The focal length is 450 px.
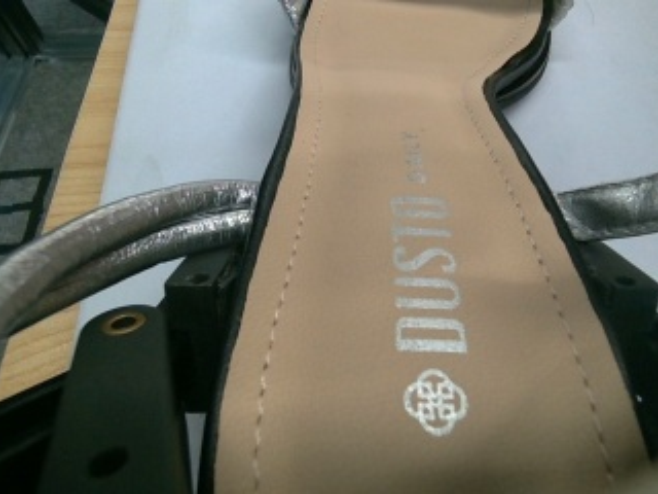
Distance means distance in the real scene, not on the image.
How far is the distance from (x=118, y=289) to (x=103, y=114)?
0.080 meters

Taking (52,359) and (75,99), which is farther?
(75,99)

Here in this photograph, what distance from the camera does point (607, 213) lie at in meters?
0.069

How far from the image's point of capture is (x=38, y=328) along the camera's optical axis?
0.388 feet

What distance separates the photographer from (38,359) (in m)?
0.114

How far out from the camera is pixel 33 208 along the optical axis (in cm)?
99.6

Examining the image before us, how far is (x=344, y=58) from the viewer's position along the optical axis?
121 millimetres

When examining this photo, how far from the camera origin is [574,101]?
147 millimetres

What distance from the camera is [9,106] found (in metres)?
1.152

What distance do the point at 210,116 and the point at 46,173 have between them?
1.083 metres

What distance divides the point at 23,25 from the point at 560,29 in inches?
57.29

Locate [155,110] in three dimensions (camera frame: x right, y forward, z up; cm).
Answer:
(-5.5, 14.8, 4.4)

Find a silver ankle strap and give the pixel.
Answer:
(83, 248)

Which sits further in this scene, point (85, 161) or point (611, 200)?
point (85, 161)

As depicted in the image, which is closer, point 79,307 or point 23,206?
point 79,307

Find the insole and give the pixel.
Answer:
(412,206)

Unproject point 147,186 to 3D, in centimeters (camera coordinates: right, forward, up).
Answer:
(-5.2, 13.3, 1.7)

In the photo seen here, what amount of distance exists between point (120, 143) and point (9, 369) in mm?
69

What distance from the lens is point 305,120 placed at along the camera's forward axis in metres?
0.095
